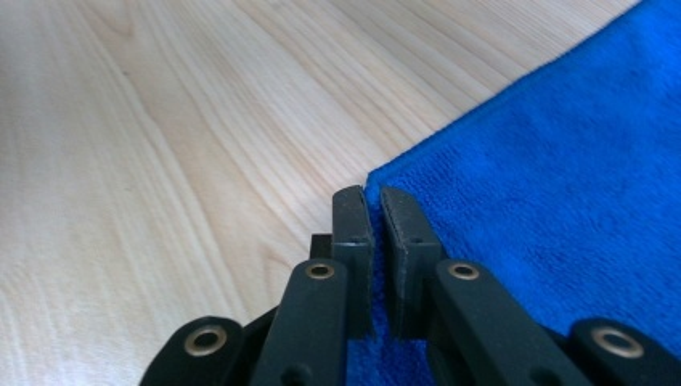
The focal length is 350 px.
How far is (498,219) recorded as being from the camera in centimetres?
11.5

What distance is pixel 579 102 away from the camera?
137 mm

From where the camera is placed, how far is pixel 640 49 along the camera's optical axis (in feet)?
0.492

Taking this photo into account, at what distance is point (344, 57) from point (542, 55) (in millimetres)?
88

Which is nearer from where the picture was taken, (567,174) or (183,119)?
(567,174)

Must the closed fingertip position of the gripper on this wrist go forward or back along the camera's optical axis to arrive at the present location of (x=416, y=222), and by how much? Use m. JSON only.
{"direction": "back", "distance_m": 0.030}

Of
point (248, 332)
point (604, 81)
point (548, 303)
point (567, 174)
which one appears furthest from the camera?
point (604, 81)

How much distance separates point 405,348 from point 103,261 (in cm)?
10.3

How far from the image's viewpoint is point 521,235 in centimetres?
11.2

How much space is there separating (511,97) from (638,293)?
0.264 feet

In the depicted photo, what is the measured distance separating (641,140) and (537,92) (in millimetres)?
40

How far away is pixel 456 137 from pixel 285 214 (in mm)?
70

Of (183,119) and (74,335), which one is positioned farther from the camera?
(183,119)

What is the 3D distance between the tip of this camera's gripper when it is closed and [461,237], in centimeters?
3.1

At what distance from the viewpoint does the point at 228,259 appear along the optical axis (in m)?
0.115

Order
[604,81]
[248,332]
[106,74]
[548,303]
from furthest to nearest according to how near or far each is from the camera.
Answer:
[106,74]
[604,81]
[548,303]
[248,332]

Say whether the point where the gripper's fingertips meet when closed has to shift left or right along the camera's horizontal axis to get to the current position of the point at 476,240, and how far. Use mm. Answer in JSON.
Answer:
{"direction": "right", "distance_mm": 35}

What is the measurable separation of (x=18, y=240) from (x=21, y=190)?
2.2 centimetres

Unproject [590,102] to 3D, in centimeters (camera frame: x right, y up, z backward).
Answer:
(9.9, 3.6, -13.7)

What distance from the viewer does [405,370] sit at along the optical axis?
0.079 m

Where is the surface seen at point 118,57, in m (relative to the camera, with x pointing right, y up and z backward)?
(-0.107, 0.066, -0.168)

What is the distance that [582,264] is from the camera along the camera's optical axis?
0.348ft

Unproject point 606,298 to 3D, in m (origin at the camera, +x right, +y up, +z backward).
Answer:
(0.078, -0.031, -0.101)

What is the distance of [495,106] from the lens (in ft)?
0.454

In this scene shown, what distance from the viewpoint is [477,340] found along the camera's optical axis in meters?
0.052

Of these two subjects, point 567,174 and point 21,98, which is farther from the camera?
point 21,98

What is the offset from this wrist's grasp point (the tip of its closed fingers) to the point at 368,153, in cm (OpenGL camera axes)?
(0.2, 2.1, -2.1)
